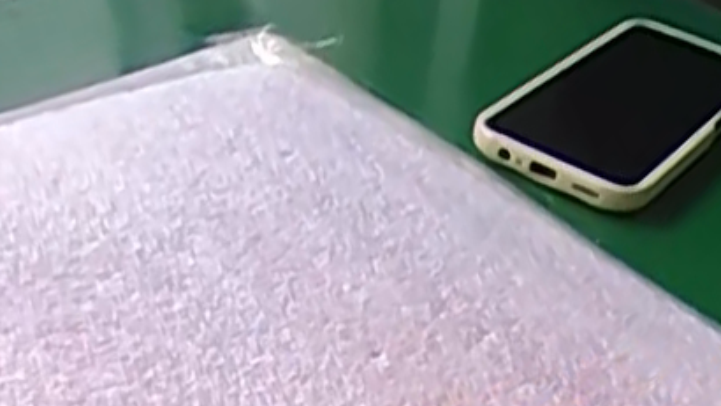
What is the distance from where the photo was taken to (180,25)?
0.728 m

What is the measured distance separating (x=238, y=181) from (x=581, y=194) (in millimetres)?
148

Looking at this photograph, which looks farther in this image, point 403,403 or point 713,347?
point 713,347

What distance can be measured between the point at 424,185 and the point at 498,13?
38.3cm

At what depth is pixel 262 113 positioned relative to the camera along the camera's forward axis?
47.1 centimetres

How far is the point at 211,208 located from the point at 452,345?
0.105 m

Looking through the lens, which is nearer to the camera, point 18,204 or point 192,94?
point 18,204

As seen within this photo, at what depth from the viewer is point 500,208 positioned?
0.434 metres

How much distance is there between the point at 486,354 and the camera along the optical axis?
35.9 centimetres

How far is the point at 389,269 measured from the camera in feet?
1.273

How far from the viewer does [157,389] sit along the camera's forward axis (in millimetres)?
341

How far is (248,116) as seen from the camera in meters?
0.469

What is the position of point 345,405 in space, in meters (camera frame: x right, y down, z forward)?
(-0.004, 0.060, 0.340)

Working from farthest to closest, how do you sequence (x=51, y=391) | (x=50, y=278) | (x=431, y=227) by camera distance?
(x=431, y=227), (x=50, y=278), (x=51, y=391)

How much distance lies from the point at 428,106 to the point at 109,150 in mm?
408

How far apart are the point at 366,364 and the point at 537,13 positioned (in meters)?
0.527

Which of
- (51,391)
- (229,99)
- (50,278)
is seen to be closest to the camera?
(51,391)

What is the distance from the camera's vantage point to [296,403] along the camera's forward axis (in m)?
0.341

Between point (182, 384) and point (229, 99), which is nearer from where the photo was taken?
point (182, 384)

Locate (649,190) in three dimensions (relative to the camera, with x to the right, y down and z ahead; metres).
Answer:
(0.121, -0.005, 0.473)

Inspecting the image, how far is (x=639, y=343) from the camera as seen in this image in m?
0.372

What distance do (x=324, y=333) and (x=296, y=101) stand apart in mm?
159

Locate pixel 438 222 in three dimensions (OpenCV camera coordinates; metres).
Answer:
(0.029, 0.007, 0.413)
